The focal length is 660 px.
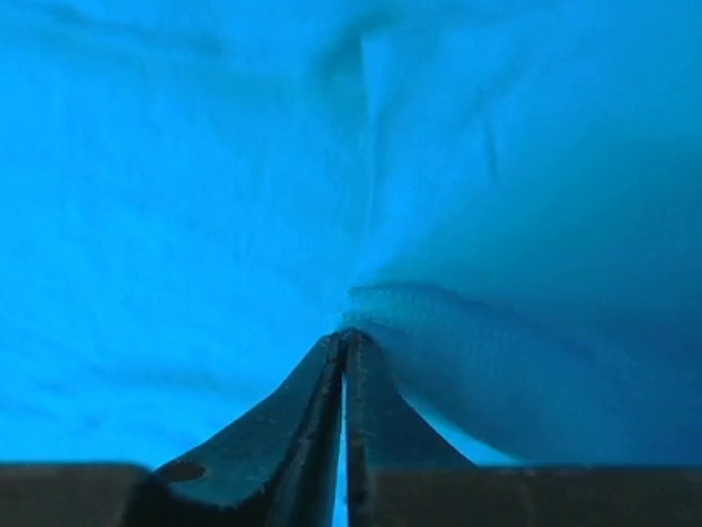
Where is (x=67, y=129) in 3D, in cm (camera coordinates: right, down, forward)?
(-7.7, -3.6, 18.0)

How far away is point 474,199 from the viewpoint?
0.141 m

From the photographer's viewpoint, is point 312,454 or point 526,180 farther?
point 526,180

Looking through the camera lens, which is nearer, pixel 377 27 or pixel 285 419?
pixel 285 419

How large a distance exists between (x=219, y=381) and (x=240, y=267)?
4.7cm

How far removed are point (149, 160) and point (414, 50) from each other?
0.263 ft

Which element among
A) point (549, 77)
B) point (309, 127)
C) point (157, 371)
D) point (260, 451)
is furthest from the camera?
point (157, 371)

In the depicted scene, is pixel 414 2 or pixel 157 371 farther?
pixel 157 371

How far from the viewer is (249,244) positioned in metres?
0.175

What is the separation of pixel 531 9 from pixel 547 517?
106 millimetres

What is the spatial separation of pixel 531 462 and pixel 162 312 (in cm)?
11.6

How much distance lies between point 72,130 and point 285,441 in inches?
5.07

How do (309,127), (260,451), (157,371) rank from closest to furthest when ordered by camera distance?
(260,451)
(309,127)
(157,371)

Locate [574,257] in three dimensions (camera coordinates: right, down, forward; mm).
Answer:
(48, -1, 140)

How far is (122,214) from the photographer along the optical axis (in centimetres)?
18.7

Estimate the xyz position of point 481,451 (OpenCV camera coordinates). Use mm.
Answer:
(34, 50, 172)

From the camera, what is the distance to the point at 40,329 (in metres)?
0.232

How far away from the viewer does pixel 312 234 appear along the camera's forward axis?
0.539 feet

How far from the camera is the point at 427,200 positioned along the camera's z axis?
5.69 inches

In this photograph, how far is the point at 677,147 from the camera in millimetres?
120

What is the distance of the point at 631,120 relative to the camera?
0.121 metres

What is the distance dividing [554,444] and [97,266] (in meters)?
0.142

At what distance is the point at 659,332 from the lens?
0.141 metres
